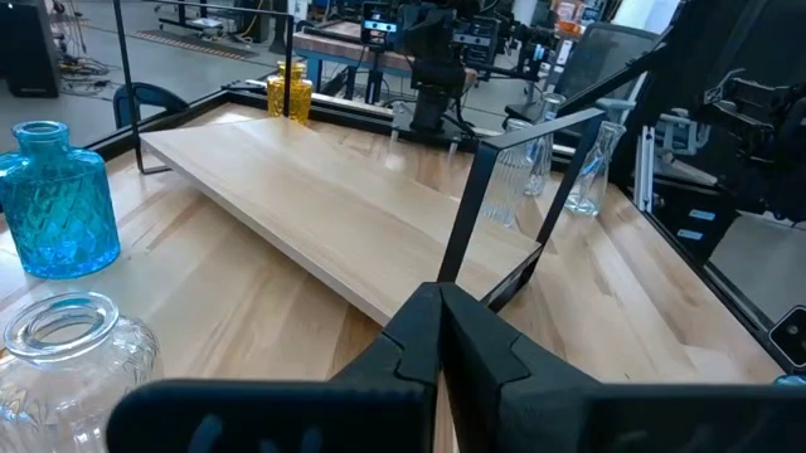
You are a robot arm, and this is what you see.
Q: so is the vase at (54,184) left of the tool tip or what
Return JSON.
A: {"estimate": true}
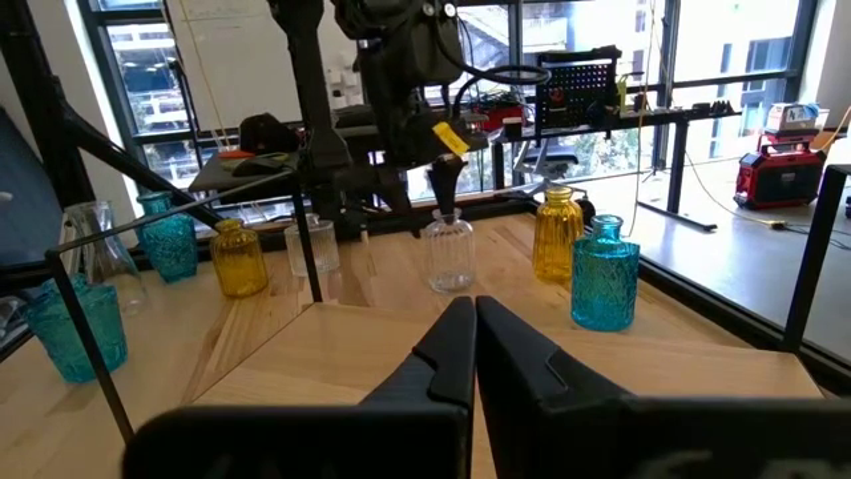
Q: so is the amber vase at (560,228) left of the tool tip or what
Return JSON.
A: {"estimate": false}
